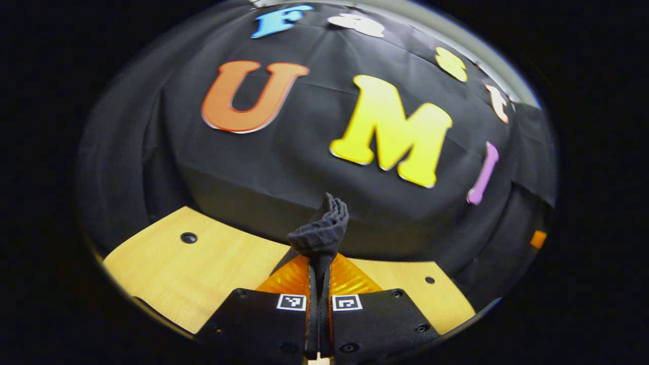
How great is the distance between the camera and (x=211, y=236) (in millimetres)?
442

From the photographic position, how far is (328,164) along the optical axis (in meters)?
0.418

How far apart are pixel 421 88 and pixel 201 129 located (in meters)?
0.731

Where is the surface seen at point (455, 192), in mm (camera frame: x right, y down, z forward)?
(485, 32, 456)

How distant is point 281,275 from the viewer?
8.7 centimetres

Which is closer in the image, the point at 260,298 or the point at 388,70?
the point at 260,298

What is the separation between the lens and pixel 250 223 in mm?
481

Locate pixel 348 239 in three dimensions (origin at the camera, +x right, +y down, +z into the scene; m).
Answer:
(0.082, 0.204, 0.506)

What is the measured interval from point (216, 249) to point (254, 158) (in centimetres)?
35.1

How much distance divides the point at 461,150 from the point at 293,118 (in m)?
0.568

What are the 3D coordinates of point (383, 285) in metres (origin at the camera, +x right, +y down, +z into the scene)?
(0.204, 0.389, 0.428)

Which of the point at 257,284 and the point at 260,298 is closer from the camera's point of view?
the point at 260,298

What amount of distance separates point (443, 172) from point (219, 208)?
0.764 metres

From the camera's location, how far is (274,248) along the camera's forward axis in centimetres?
51.5

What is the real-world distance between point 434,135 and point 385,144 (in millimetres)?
181

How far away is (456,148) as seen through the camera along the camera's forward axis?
407 mm

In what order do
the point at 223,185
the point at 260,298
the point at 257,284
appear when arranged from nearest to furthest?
1. the point at 260,298
2. the point at 257,284
3. the point at 223,185

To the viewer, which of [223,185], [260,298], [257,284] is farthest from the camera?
[223,185]

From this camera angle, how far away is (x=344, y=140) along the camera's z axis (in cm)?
40.3

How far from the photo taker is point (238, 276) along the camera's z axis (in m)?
0.339

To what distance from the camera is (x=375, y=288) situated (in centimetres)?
6.9

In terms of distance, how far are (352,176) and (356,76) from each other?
0.334 meters

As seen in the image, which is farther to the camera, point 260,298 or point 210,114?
point 210,114
